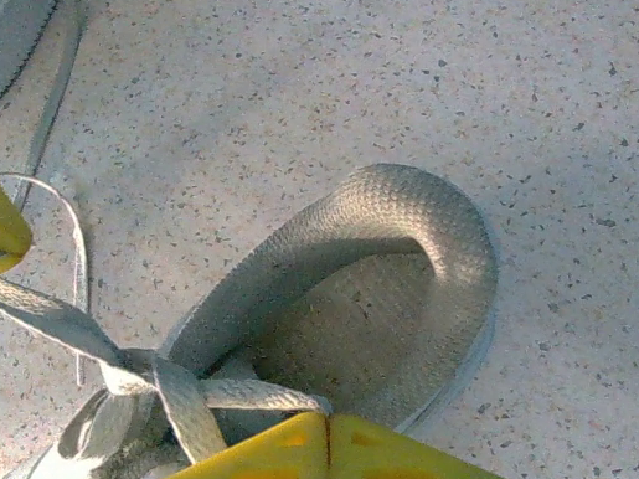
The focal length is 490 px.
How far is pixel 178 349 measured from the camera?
0.14m

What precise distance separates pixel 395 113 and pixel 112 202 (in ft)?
0.52

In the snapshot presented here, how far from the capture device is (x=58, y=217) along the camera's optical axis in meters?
0.27

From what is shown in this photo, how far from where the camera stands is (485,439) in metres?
0.20

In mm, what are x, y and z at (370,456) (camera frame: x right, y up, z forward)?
(8, -33, 72)

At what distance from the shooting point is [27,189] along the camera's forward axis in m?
0.28

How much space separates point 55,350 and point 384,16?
0.24 m

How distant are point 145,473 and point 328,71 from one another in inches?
8.21

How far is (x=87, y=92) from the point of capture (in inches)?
11.30

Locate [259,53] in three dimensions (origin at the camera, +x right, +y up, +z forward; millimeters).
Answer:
(-33, 101, 270)

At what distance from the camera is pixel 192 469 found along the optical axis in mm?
69

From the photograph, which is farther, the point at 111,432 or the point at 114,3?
the point at 114,3

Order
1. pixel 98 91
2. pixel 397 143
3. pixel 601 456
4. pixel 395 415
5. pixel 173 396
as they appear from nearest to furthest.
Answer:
pixel 173 396 < pixel 395 415 < pixel 601 456 < pixel 397 143 < pixel 98 91

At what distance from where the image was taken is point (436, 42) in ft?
0.82

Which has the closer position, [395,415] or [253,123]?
[395,415]

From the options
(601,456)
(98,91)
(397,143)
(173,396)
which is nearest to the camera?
(173,396)

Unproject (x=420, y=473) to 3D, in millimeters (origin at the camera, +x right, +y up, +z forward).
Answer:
(15, -34, 69)

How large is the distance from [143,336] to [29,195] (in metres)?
0.11

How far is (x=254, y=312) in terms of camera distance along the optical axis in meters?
0.15

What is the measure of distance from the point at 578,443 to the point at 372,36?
0.21m

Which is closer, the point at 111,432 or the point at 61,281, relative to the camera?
the point at 111,432

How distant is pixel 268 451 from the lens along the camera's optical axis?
0.243 ft
